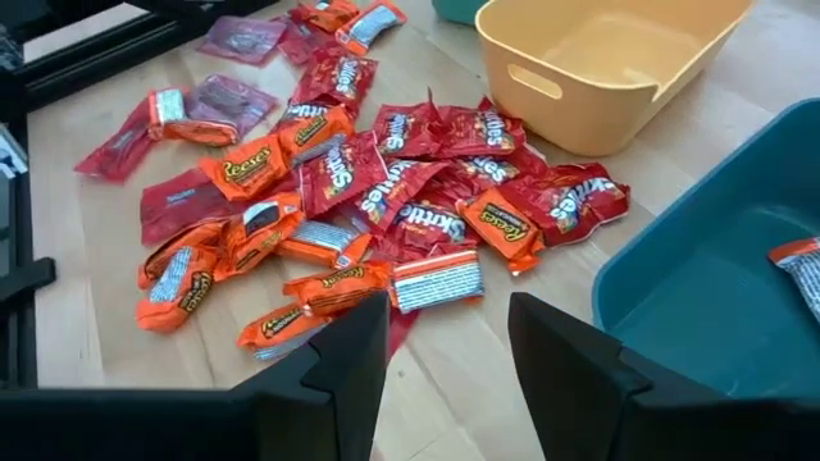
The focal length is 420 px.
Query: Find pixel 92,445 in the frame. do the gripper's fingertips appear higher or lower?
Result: higher
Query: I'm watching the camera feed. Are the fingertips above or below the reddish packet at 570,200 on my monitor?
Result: below
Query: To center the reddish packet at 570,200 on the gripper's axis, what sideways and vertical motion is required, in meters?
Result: right by 0.097 meters and down by 0.023 meters
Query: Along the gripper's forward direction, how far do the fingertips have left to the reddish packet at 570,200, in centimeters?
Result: 17.6 centimeters
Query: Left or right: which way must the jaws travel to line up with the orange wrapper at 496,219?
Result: right
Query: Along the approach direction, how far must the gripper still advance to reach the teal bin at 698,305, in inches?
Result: 4.7 inches
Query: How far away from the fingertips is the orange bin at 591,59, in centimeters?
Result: 36.0 centimeters
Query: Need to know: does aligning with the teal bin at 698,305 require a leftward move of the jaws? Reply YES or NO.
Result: NO
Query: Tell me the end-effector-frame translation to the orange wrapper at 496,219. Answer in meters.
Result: right by 0.046 meters, down by 0.035 meters and forward by 0.171 meters
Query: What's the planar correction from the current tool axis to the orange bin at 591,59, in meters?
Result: right by 0.154 meters and up by 0.071 meters
